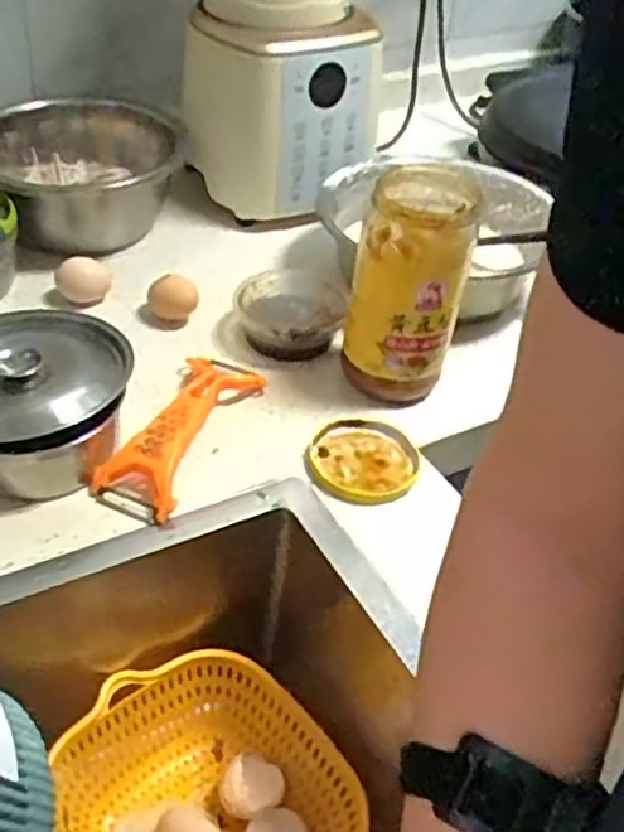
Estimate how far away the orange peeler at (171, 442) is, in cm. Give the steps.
Edges: (261, 374), (152, 521)
True size ≈ 14.4 cm
Apparent size = sqrt((261 - 152)^2 + (521 - 374)^2) = 183 px
Focal length ≈ 820 px
Depth = focal length * true size / apparent size = 820 * 14.4 / 183 = 64.5 cm
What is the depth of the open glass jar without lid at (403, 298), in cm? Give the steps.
Edges: (438, 166), (380, 402)
True size ≈ 19.7 cm
Apparent size = sqrt((438 - 380)^2 + (402 - 166)^2) = 243 px
Depth = focal length * true size / apparent size = 820 * 19.7 / 243 = 66.5 cm
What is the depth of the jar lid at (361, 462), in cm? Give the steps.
Edges: (304, 462), (420, 462)
True size ≈ 9.1 cm
Apparent size = 420 - 304 = 116 px
Depth = focal length * true size / apparent size = 820 * 9.1 / 116 = 64.3 cm
